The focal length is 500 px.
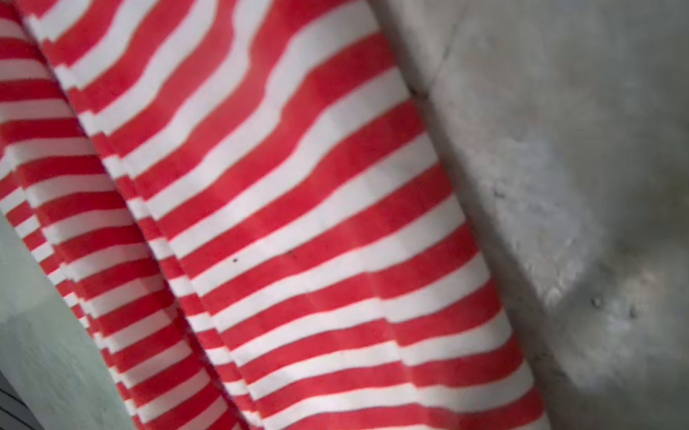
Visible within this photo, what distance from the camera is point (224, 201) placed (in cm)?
10.9

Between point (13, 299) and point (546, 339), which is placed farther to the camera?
point (13, 299)

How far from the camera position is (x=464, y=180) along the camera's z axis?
0.247 ft

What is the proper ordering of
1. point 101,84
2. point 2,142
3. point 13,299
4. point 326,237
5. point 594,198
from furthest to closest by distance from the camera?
point 13,299 > point 2,142 > point 101,84 > point 326,237 > point 594,198

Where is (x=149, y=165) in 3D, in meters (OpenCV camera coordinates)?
(-0.037, -0.009, 0.123)

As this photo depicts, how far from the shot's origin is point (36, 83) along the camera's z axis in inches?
5.77

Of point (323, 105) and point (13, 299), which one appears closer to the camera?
point (323, 105)

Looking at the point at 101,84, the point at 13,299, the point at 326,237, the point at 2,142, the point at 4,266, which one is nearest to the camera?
the point at 326,237

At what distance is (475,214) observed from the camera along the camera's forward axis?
0.250 feet

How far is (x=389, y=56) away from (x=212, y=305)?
77 mm

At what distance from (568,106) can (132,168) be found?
9.9 cm

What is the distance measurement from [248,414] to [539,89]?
4.54 inches

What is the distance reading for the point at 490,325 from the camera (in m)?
0.076

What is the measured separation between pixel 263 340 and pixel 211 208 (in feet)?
0.095

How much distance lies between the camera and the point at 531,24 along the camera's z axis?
0.058 m

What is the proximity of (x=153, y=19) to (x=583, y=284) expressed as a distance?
83 millimetres

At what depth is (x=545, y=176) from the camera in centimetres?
6.4

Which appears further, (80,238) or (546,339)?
(80,238)

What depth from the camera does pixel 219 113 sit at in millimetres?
99

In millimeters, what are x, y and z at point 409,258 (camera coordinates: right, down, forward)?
(10, 6, 76)

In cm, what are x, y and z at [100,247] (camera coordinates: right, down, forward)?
(-5.7, 0.9, 15.0)

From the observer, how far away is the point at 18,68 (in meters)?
0.146

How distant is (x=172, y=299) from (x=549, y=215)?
0.114m
